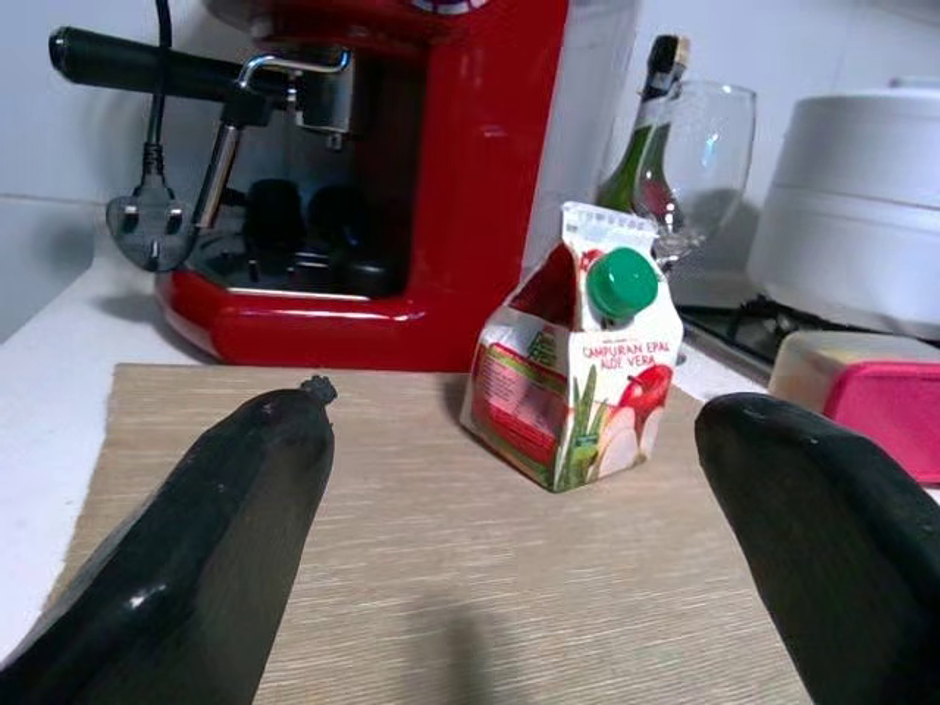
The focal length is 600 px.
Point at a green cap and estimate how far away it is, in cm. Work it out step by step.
Location: (622, 278)
Opposite edges: (592, 303), (650, 265)
Span in the image = sqrt((650 - 592)^2 + (303 - 265)^2) = 69 px
True span: about 3.0 cm
Distance from the camera = focal length * true span / span in the image = 600 * 3.0 / 69 = 26.1 cm
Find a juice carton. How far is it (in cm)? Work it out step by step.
Location: (579, 348)
Opposite edges: (542, 485), (613, 212)
Span in the image = sqrt((613 - 542)^2 + (485 - 212)^2) = 282 px
True span: about 12.0 cm
Distance from the camera = focal length * true span / span in the image = 600 * 12.0 / 282 = 25.5 cm
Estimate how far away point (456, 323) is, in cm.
34.8
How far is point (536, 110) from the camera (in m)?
0.321
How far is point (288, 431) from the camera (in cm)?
8.2
